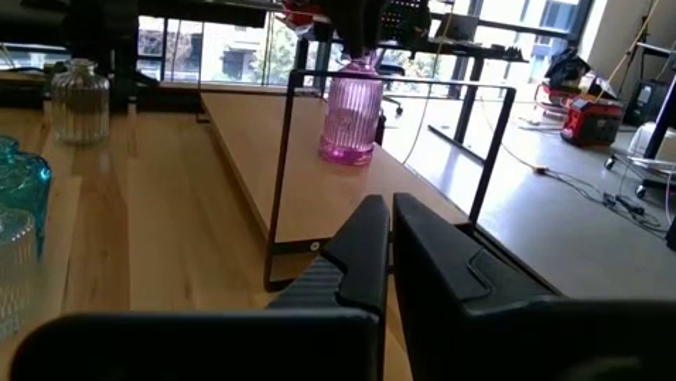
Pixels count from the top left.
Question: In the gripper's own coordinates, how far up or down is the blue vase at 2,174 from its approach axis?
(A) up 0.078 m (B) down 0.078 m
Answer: B

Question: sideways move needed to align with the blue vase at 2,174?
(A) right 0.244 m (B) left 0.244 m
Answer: B

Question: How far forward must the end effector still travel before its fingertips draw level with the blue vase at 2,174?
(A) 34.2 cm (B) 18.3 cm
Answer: B

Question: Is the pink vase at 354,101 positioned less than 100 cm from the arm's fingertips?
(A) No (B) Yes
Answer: B

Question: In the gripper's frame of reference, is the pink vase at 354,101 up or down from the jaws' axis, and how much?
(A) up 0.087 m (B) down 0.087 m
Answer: B

